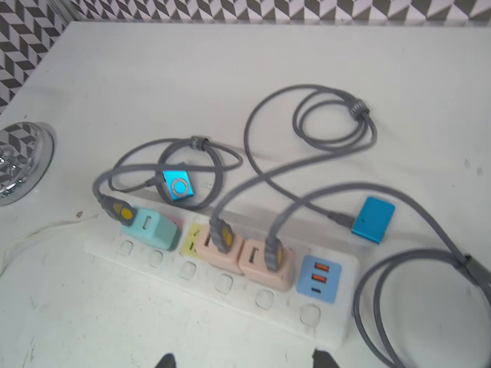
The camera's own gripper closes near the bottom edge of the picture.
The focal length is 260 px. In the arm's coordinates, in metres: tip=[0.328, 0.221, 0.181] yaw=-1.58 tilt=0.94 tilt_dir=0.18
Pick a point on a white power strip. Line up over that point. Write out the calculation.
White power strip: pixel (226, 286)
Where the gripper would land: (280, 356)
Error right in the picture ~ -0.046 m
Error up in the picture ~ 0.058 m
Picture right, in the arm's axes = (cos(yaw), sin(yaw)) = (cos(-1.58), sin(-1.58)) = (-0.009, -1.000)
Picture up, in the arm's axes = (-sin(yaw), cos(yaw)) = (1.000, -0.009)
Move = error right * picture right + error up * picture up = -0.046 * (-0.009, -1.000) + 0.058 * (1.000, -0.009) = (0.058, 0.045) m
Target = tip + move = (0.328, 0.221) + (0.058, 0.045) = (0.386, 0.266) m
Distance to move = sqrt(0.058**2 + 0.045**2) = 0.073 m
Lined up before moving (within 0.02 m)? 0.073 >= 0.02, so no
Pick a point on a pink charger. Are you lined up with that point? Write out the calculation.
Pink charger: pixel (266, 262)
Where the gripper would land: (280, 356)
Error right in the picture ~ -0.002 m
Error up in the picture ~ 0.067 m
Picture right, in the arm's axes = (cos(yaw), sin(yaw)) = (cos(-1.58), sin(-1.58)) = (-0.009, -1.000)
Picture up, in the arm's axes = (-sin(yaw), cos(yaw)) = (1.000, -0.009)
Move = error right * picture right + error up * picture up = -0.002 * (-0.009, -1.000) + 0.067 * (1.000, -0.009) = (0.067, 0.001) m
Target = tip + move = (0.328, 0.221) + (0.067, 0.001) = (0.395, 0.222) m
Distance to move = sqrt(0.067**2 + 0.001**2) = 0.067 m
Lined up (within 0.02 m)? 0.067 >= 0.02, so no
